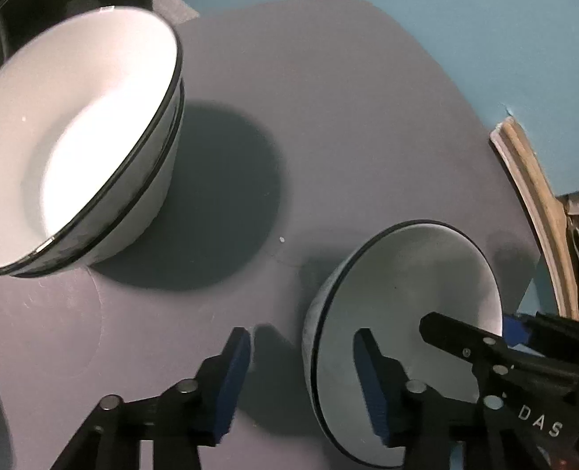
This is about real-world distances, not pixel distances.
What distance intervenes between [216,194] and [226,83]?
0.071 metres

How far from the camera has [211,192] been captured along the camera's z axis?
120 mm

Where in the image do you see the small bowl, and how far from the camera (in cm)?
(407, 315), 13.0 cm

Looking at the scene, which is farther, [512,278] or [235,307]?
[512,278]

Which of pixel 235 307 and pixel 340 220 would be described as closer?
pixel 235 307

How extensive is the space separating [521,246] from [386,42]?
0.223 metres

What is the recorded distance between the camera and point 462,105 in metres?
0.198

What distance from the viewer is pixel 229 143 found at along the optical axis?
5.05 inches

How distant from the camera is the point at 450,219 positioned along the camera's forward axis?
0.516ft

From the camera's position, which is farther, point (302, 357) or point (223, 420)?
point (302, 357)

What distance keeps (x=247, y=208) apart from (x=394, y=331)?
96 mm

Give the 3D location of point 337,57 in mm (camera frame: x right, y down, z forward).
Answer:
(33, -131, 166)

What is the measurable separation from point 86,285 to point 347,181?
13.8 centimetres

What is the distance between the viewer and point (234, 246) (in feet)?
0.385

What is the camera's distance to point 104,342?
0.092 m

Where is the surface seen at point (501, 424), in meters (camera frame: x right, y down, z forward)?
(0.056, 0.048, 0.042)

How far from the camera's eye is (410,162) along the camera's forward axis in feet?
0.516

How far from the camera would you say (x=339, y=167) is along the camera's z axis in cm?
14.1
